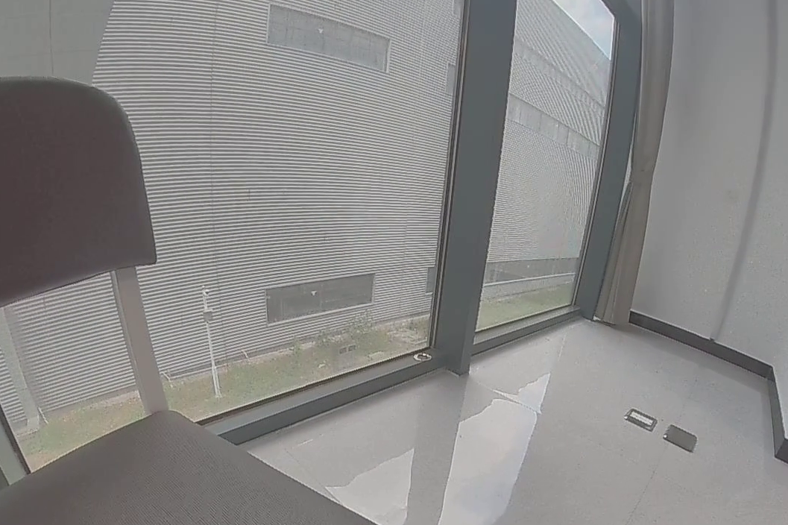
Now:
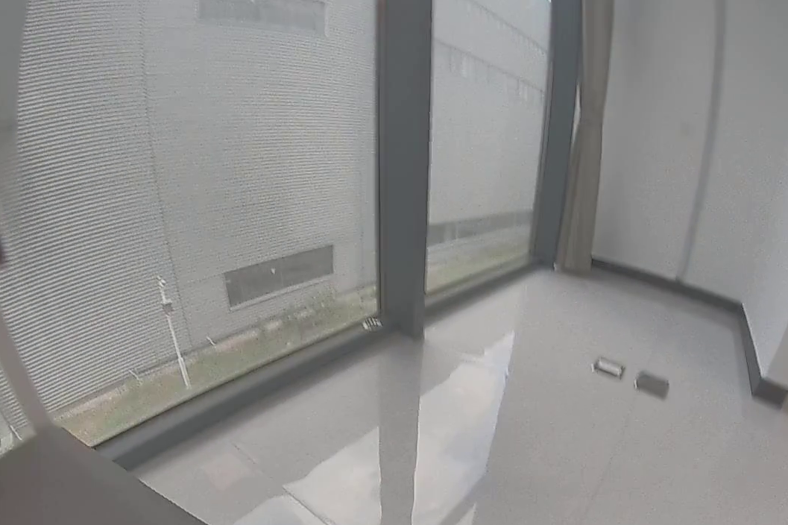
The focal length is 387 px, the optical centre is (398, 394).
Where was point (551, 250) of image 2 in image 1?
[592, 302]
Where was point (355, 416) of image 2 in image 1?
[395, 442]
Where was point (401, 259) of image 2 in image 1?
[455, 297]
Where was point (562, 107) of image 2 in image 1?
[613, 164]
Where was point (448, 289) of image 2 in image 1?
[492, 330]
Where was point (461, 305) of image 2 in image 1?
[502, 347]
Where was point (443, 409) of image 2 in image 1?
[483, 440]
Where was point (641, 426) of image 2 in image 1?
[666, 476]
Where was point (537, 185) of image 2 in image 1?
[583, 237]
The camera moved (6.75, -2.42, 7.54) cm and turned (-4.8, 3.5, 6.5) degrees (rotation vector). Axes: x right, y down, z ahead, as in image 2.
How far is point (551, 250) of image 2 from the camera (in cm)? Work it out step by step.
Same point in image 1: (592, 302)
Lens distortion: too large to triangulate
Estimated depth: about 231.0 cm
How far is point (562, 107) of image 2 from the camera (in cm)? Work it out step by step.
Same point in image 1: (613, 164)
Lens distortion: too large to triangulate
Estimated depth: about 184.0 cm
